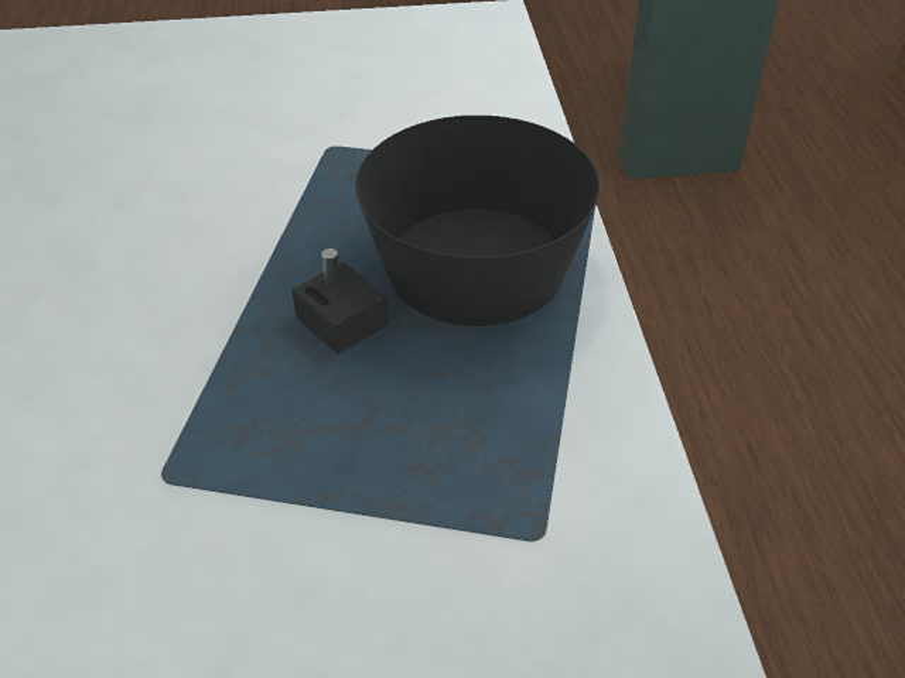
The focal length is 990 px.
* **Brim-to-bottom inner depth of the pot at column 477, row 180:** 10.9 centimetres
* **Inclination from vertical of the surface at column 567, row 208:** 14 deg
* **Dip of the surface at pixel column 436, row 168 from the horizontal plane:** 76 deg
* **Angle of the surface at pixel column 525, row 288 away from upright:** 14 deg
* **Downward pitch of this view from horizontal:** 44 deg
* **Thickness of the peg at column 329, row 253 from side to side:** 1.6 centimetres
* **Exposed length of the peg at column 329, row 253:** 3.7 centimetres
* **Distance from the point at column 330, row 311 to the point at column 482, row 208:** 26.7 centimetres
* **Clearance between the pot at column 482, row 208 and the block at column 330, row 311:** 2.3 centimetres
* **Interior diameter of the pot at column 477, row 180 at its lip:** 24.6 centimetres
